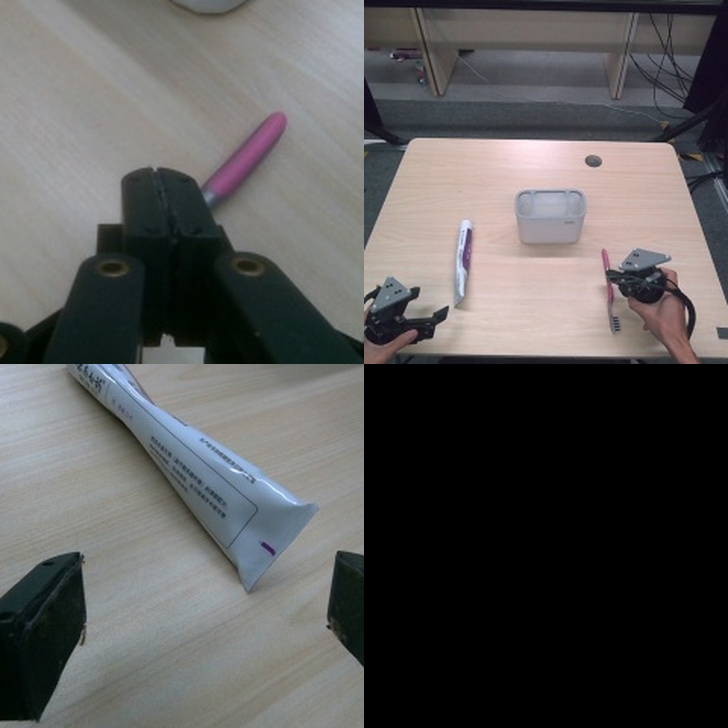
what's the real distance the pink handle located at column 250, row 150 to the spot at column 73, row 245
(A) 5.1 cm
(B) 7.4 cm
B
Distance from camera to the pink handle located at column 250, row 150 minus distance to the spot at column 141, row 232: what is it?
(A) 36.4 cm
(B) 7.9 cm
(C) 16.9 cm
B
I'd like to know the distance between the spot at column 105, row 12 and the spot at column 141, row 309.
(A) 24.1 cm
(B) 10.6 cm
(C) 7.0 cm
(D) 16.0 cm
D
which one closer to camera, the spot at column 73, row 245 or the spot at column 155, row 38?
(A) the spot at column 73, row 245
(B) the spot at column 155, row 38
A
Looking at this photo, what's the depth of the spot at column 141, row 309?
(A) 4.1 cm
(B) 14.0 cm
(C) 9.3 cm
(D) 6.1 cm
D
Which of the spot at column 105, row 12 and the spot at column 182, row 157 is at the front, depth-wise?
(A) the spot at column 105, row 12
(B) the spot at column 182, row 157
B
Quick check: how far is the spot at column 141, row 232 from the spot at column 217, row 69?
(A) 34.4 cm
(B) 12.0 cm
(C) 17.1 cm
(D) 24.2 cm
B
